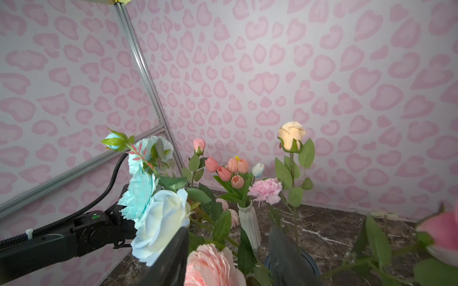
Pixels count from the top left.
[INFO] fingertip plane to the mauve bloom at pixel (237, 182): 275 millimeters
[INFO] the pale pink peony at pixel (210, 268)/the pink carnation at pixel (266, 189) closer to jaws: the pale pink peony
[INFO] the mauve bloom at pixel (237, 182) lateral position vs fingertips: right by 25 millimeters
